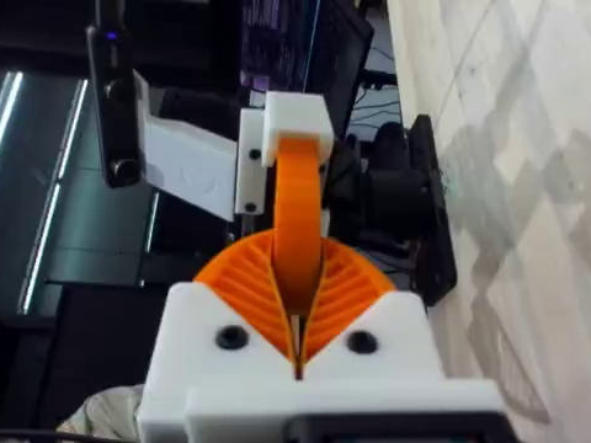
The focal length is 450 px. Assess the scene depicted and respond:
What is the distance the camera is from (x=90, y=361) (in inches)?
66.60

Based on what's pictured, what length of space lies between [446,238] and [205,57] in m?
2.946

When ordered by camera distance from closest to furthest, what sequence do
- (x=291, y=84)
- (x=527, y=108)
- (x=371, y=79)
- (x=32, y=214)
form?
(x=527, y=108), (x=371, y=79), (x=291, y=84), (x=32, y=214)

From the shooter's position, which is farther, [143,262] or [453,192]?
[143,262]

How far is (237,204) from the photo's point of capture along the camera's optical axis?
30.3 centimetres

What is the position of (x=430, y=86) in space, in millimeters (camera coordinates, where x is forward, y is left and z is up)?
(497, -148, 149)

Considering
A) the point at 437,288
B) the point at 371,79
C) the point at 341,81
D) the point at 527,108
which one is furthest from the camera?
the point at 371,79

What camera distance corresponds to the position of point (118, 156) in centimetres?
35.0

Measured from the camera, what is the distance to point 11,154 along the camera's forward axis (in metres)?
2.831

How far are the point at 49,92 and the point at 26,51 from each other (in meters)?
0.288

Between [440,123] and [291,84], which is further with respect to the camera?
[291,84]

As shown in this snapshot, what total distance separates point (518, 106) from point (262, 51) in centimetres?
94.0

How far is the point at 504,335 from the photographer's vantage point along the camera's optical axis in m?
0.320

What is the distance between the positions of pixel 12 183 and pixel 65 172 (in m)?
0.320

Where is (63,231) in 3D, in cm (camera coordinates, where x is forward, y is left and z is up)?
(284.9, 148.2, -6.7)

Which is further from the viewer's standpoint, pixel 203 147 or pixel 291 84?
pixel 291 84

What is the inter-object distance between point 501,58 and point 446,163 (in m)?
0.110

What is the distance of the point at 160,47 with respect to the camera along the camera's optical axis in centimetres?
300.7

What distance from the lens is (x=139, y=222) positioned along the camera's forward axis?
2986mm

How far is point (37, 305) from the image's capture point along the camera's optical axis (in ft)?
8.583

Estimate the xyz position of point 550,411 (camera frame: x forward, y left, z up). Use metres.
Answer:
(0.267, -0.149, -0.111)

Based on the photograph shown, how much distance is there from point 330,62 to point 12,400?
6.870ft

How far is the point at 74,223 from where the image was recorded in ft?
9.463
